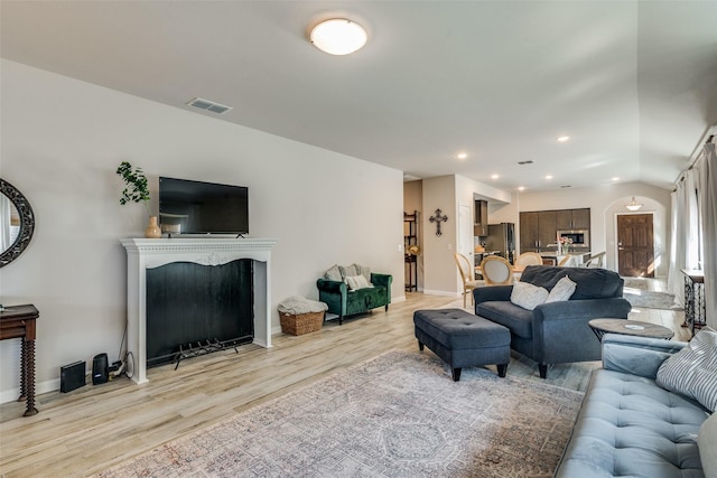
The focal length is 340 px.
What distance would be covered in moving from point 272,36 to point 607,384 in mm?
3207

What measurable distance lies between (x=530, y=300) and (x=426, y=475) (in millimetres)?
2432

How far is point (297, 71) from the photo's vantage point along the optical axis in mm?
3061

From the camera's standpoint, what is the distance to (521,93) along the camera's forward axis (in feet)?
11.6

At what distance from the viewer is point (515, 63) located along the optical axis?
2934 mm

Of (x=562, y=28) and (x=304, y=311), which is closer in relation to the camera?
(x=562, y=28)

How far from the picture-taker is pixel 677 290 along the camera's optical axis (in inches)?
277

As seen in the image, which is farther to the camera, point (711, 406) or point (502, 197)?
point (502, 197)

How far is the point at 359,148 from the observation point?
18.5 feet

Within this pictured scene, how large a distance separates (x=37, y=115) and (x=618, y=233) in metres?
13.7

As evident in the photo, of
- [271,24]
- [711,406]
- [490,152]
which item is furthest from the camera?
[490,152]

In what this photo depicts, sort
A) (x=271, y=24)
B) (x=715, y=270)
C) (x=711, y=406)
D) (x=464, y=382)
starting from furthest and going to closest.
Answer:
(x=715, y=270)
(x=464, y=382)
(x=271, y=24)
(x=711, y=406)

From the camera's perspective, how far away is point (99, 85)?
3.33m

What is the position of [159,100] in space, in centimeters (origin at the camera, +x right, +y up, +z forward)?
(-214, 149, 367)

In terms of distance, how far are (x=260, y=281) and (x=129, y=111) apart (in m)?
2.35

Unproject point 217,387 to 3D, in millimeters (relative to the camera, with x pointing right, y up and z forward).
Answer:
(-1266, -1342, 3080)

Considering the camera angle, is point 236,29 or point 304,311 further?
point 304,311

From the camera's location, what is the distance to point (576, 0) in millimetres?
2160

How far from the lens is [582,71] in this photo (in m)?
3.08

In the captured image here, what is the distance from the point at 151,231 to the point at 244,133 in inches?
72.9

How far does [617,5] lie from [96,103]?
4.37 metres

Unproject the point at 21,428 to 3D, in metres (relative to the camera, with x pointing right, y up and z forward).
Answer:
(-2.41, -1.35, 2.45)

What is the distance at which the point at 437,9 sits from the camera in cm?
225
